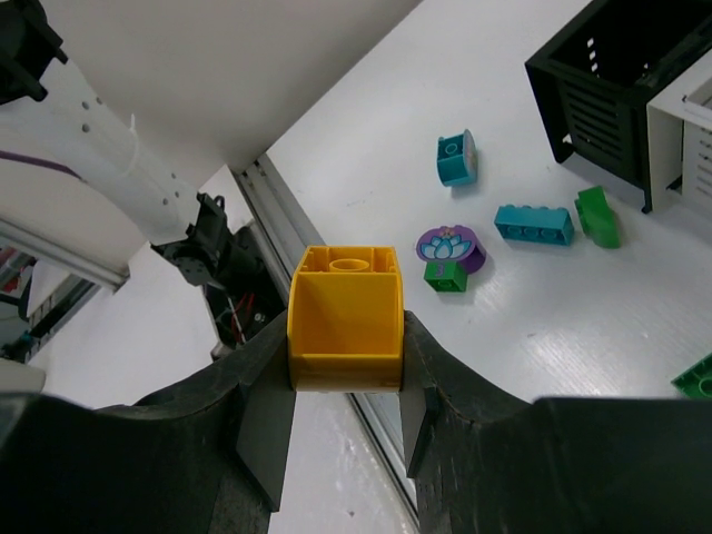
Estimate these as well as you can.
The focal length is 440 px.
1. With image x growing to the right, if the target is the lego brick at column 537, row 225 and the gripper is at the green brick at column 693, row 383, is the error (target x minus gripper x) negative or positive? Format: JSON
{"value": "negative"}
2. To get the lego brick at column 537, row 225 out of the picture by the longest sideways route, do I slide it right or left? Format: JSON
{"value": "left"}
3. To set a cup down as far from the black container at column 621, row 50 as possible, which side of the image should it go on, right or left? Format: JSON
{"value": "left"}
